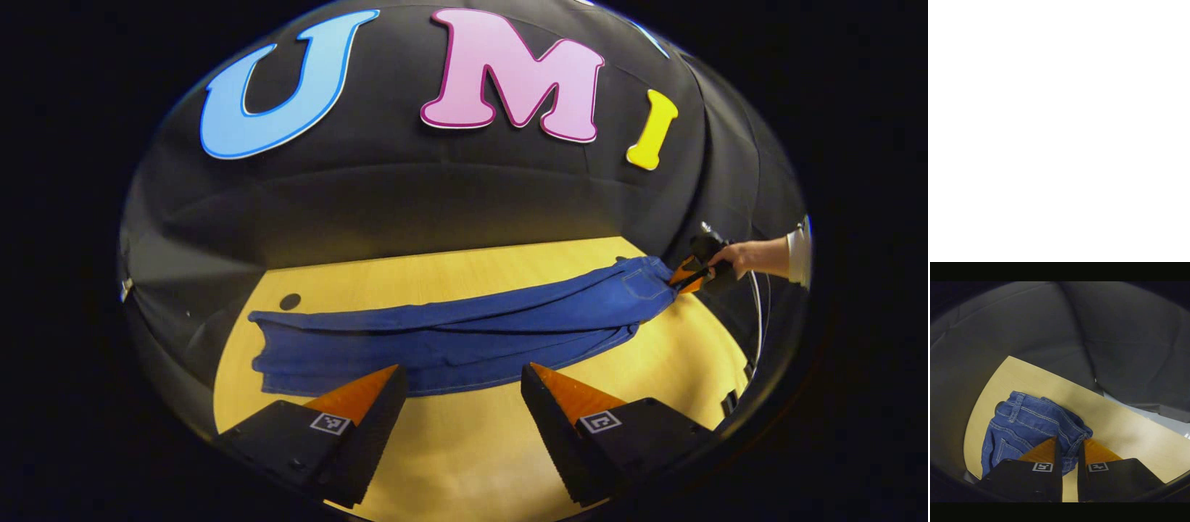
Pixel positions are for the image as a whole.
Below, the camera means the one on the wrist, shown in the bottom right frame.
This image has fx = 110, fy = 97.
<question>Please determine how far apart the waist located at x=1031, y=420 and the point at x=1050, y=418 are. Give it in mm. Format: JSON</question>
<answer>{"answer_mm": 28}</answer>
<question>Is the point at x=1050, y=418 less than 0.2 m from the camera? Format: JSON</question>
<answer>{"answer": true}</answer>
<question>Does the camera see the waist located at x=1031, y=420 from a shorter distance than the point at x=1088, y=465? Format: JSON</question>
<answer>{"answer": false}</answer>
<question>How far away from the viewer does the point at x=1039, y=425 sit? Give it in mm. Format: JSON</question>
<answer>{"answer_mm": 143}</answer>
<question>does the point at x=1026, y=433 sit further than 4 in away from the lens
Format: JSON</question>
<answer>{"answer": true}</answer>
